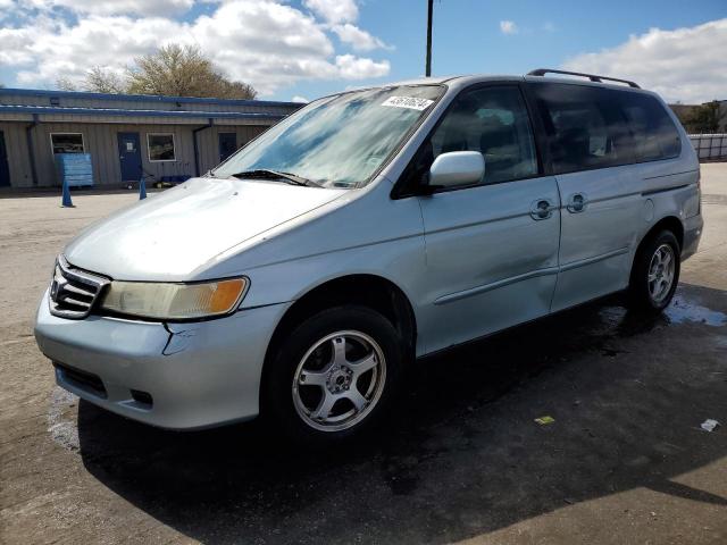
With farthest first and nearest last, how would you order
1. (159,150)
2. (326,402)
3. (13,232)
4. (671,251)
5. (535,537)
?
(159,150), (13,232), (671,251), (326,402), (535,537)

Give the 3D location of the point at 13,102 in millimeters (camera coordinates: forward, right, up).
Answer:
(22219, -13586, 6584)

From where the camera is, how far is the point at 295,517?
2.27 meters

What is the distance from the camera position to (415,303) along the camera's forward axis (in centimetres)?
288

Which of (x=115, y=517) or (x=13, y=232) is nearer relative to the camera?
(x=115, y=517)

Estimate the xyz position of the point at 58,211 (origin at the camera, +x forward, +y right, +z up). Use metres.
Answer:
(13.88, -7.38, 1.47)

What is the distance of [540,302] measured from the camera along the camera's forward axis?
3.55 m

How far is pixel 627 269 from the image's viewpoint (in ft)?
14.0

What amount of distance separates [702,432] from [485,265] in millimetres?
1375

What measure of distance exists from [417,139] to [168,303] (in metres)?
1.50

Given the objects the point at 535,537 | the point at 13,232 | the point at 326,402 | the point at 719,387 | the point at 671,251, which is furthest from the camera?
the point at 13,232

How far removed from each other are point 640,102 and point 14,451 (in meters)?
4.78

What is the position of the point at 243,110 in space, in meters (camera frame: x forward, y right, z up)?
(28.45, -5.95, 8.04)

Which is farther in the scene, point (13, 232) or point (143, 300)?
point (13, 232)

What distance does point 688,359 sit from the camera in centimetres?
390

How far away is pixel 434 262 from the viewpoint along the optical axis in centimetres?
290

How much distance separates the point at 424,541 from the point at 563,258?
2112 mm

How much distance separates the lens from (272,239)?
2414 mm

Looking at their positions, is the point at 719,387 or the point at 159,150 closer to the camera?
the point at 719,387

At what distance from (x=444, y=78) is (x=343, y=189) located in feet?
3.62

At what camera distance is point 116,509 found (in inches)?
91.7

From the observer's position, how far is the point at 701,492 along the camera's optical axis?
2.41 metres

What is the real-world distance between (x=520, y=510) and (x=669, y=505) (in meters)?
0.61
